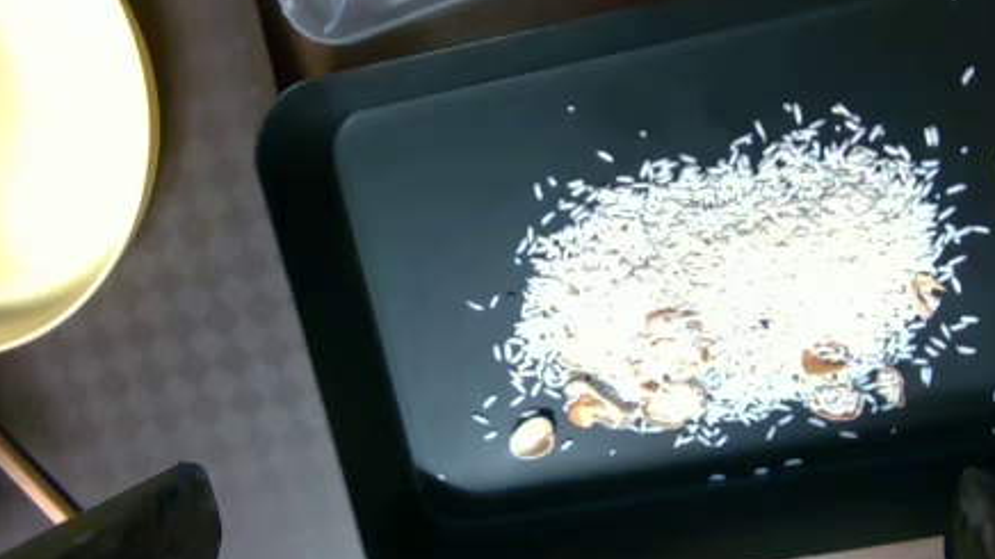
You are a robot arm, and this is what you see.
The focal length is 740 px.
[request] Out of the black tray near (409, 142) and the yellow plate near (3, 131), which is closer to the end effector? Reply in plain English.
[reply] Should be the black tray.
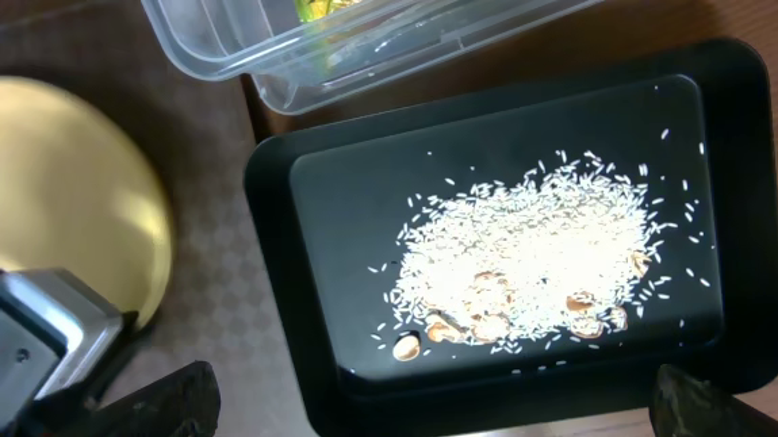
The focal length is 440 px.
[request] Out of the yellow plate near (85, 217) and the black tray near (334, 175), which is closer to the end effector? Reply in plain English.
[reply] Should be the black tray.
